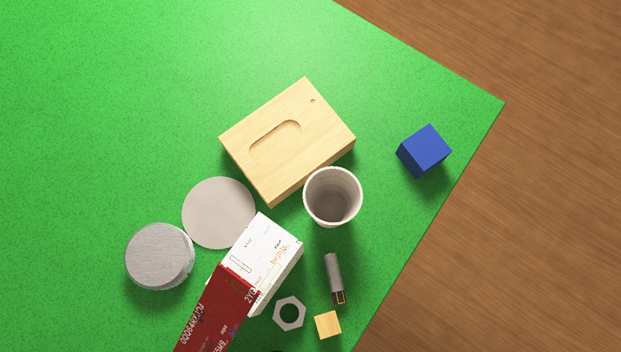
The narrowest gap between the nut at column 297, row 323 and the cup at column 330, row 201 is 4 in.
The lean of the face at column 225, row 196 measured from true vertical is 90°.
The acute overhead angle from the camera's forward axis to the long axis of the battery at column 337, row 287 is 11°.
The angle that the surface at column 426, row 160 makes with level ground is 0°.
